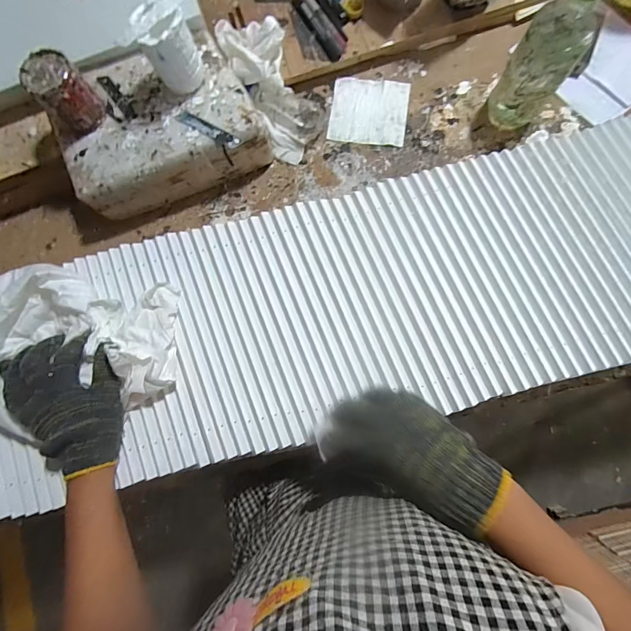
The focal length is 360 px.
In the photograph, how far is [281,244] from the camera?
461 mm

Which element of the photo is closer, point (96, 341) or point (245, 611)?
point (245, 611)

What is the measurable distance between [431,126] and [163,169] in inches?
17.31

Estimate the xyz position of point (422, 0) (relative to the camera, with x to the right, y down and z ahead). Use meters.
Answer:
(0.182, -0.534, 0.603)

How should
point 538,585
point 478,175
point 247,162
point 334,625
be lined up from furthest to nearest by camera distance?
1. point 247,162
2. point 478,175
3. point 538,585
4. point 334,625

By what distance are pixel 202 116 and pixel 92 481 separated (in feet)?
1.588

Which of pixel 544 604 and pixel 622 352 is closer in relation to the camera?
pixel 544 604

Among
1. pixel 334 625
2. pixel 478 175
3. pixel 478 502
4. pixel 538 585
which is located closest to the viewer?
pixel 334 625

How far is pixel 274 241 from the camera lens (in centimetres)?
46.2

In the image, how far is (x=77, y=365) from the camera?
0.395 m

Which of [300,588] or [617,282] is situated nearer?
[300,588]

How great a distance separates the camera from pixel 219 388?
42.6 centimetres

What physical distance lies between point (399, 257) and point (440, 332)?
0.350ft

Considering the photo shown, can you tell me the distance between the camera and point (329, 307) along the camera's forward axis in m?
0.438

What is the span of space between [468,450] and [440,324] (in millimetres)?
156

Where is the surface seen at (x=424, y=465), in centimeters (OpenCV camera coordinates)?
(9.2, 12.6, 30.0)

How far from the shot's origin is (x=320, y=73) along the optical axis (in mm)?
607

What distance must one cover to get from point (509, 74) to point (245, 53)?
15.56 inches

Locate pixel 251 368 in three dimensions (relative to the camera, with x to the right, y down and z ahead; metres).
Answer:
(-0.078, 0.064, 0.431)

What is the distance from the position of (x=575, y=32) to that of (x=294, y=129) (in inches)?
15.62

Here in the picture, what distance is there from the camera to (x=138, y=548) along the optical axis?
118.2cm

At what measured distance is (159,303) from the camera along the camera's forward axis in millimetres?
437

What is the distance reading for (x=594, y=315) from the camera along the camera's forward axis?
0.419 meters
